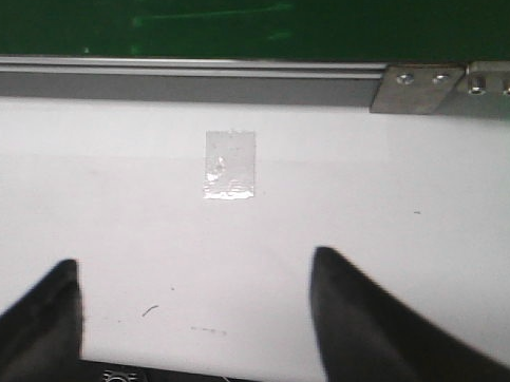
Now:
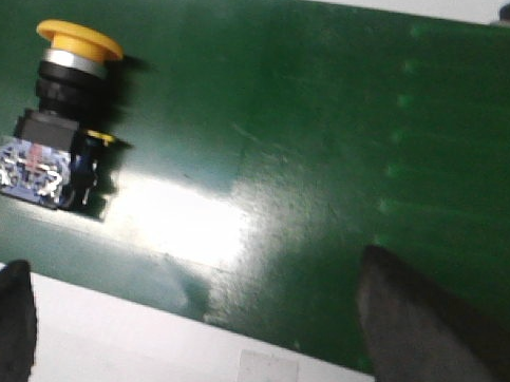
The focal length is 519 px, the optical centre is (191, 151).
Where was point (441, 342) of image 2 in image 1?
on the gripper
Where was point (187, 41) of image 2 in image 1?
out of view
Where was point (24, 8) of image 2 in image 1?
out of view
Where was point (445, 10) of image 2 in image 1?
out of view
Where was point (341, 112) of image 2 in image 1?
out of view
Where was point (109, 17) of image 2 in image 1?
out of view
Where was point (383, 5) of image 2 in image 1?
out of view
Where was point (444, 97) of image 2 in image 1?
out of view
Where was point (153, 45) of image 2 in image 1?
out of view
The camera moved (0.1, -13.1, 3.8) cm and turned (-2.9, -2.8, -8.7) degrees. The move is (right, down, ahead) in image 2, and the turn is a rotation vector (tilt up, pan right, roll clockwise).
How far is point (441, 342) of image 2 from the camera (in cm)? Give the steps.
In image 1: it moves with the camera, so can't triangulate
Estimated depth ~ 8.1 cm
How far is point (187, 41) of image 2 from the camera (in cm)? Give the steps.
In image 1: out of view, so can't triangulate
Estimated depth ~ 24.4 cm
